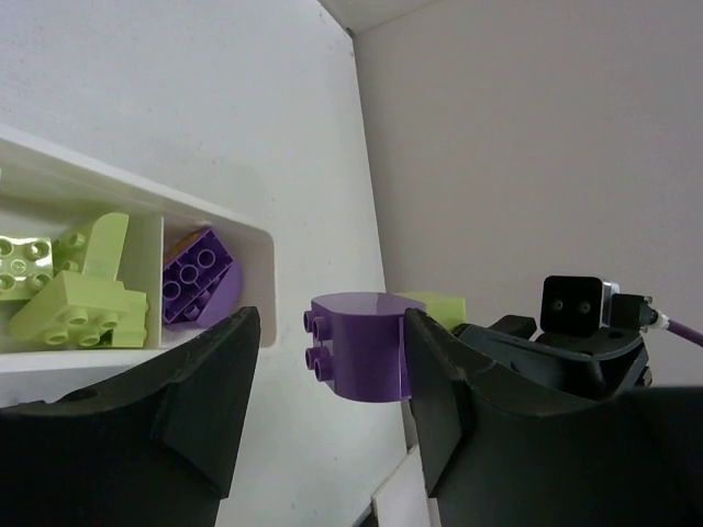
**The green brick at column 79, row 306: still ahead of the fingertips after they advance 0.06 meters in the direction they face?**
No.

**The purple block at column 199, row 260: still ahead of the fingertips after they advance 0.06 meters in the direction they face?**
Yes.

**The lime-green lego at column 89, row 249: still ahead of the fingertips after they advance 0.1 meters in the direction they face?**
No.

**If the jaws kept going straight ahead, would they pass within 0.05 meters of the green brick at column 79, row 306?**
No.

